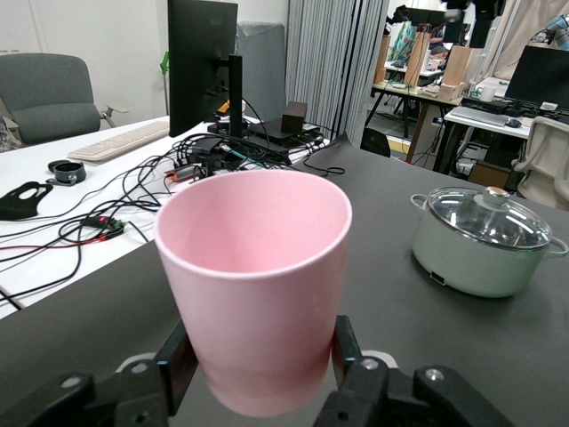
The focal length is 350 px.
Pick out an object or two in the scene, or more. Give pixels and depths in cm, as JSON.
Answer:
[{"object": "cup", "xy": [256, 285], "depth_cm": 9.3}]

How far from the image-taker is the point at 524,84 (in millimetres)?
2131

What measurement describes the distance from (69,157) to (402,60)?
2.495 metres

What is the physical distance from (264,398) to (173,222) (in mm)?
72

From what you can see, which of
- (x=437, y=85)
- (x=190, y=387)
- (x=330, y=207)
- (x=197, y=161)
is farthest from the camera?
(x=437, y=85)

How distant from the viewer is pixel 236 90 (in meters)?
1.057

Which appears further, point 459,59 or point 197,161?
point 459,59

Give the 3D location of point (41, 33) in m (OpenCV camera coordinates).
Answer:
(-1.335, -0.997, 1.857)

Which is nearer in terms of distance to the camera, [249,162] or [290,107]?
[249,162]

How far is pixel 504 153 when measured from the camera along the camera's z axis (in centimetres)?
270.5

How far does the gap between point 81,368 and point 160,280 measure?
0.196 m

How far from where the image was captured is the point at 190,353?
0.490 feet

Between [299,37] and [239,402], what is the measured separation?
2.690 m

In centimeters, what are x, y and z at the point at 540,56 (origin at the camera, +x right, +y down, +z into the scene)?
(150.9, -95.9, 204.2)

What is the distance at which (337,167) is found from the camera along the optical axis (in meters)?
1.178

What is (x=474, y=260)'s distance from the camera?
0.638 m

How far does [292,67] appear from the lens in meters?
2.576

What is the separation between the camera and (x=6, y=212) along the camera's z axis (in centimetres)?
77.4
